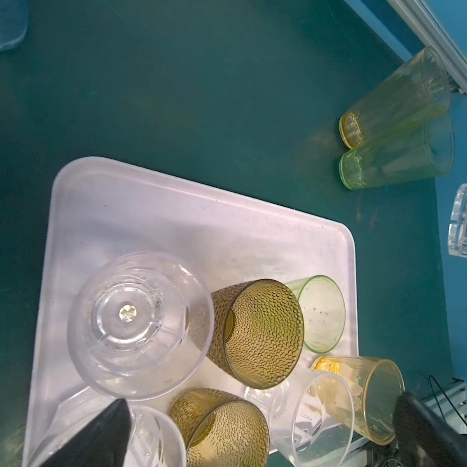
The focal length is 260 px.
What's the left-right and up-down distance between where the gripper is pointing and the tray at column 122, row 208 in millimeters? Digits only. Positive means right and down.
-119, -20
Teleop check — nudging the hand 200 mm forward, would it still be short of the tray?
no
